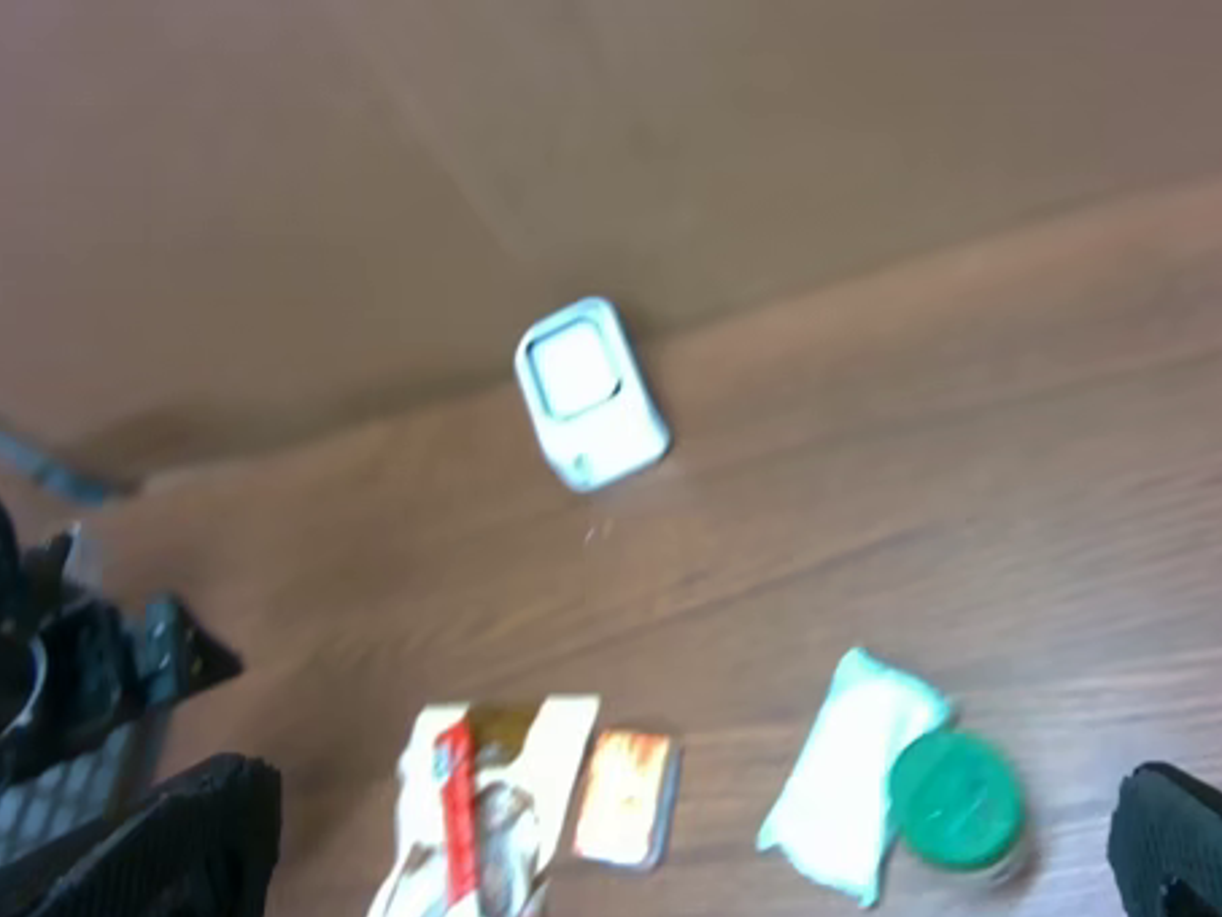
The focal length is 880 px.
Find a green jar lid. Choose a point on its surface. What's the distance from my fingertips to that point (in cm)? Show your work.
Where the fingertips would meet: at (697, 804), depth ≈ 9.5 cm
Green jar lid: at (956, 794), depth ≈ 42.9 cm
Ahead = object depth - fingertip depth = 42.9 - 9.5 = 33.4 cm
Right of the fingertips ≈ 12.7 cm
Down from the fingertips ≈ 11.9 cm
Straight-line distance = sqrt(ahead^2 + right^2 + down^2) = sqrt(33.4^2 + 12.7^2 + 11.9^2) = 37.7 cm
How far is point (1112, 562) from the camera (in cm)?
54.0
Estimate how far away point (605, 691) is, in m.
0.63
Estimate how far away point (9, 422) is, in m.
0.95
